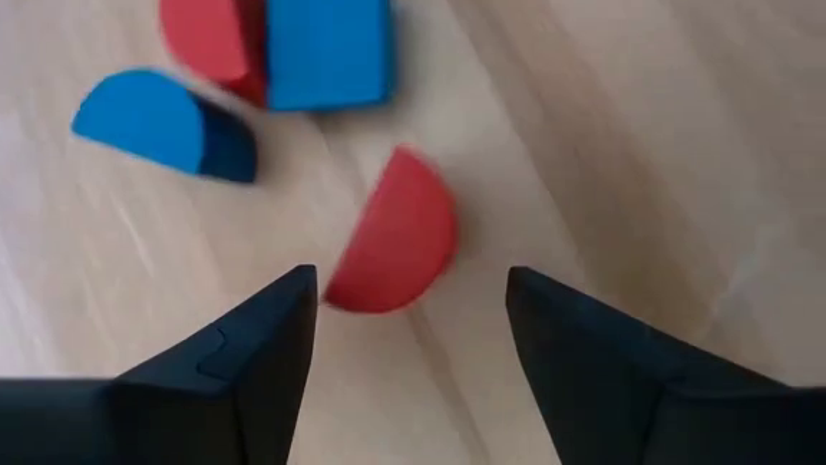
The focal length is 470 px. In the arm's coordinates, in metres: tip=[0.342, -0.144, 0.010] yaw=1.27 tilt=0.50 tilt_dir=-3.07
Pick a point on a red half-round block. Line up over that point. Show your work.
Red half-round block: pixel (393, 237)
Spot straight below the gripper: (414, 294)
Gap right in the image ≈ -0.004 m
Gap up in the image ≈ 0.012 m
Image right, in the arm's axes = (cos(yaw), sin(yaw)) = (cos(1.27), sin(1.27)) = (0.296, 0.955)
Image up, in the arm's axes = (-sin(yaw), cos(yaw)) = (-0.955, 0.296)
Move = gap right × image right + gap up × image up = -0.004 × (0.296, 0.955) + 0.012 × (-0.955, 0.296) = (-0.013, 0.000) m
Target = tip + move = (0.342, -0.144) + (-0.013, 0.000) = (0.329, -0.144) m
Distance to move = √((-0.013)² + 0.000²) = 0.013 m
Lined up to begin with (within 0.02 m)? 0.013 < 0.02, so yes
